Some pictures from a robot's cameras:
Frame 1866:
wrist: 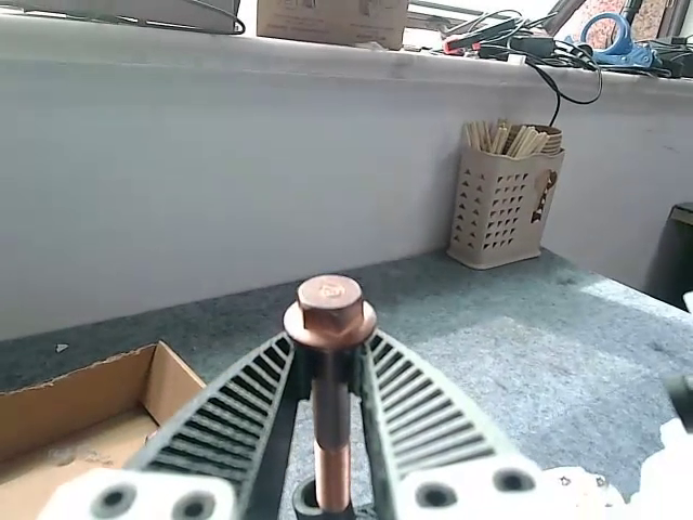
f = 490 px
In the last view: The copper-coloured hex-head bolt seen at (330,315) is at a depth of 11.5 cm.
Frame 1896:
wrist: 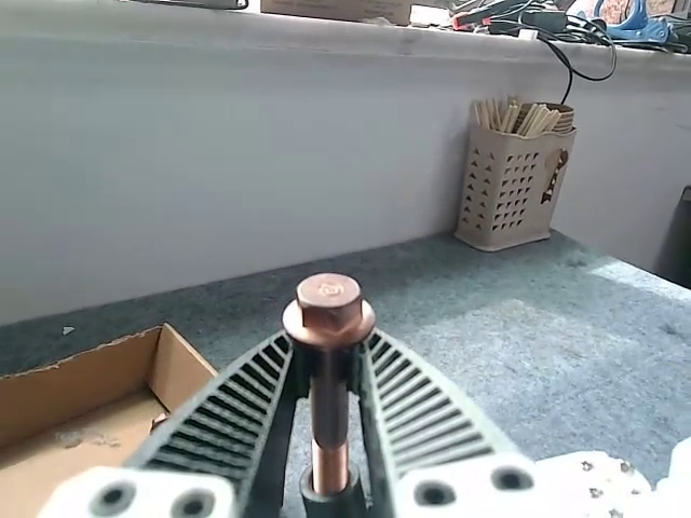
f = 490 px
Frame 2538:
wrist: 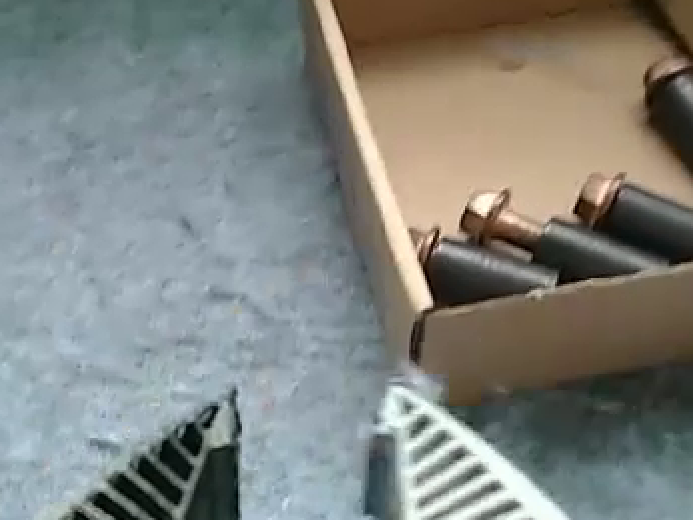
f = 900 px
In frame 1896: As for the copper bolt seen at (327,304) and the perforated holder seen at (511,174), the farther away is the perforated holder.
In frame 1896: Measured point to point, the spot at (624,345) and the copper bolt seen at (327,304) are 46.6 cm apart.
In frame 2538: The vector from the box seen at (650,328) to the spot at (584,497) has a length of 4.6 cm.
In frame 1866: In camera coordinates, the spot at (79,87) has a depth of 40.0 cm.
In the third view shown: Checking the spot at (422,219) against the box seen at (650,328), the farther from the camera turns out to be the spot at (422,219).
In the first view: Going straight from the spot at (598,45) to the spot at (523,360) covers 66.9 cm.
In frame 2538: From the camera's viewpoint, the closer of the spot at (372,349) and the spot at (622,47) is the spot at (372,349).
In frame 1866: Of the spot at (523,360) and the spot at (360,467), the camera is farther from the spot at (523,360).
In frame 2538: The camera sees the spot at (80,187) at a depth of 29.7 cm.
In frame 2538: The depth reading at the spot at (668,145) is 29.9 cm.
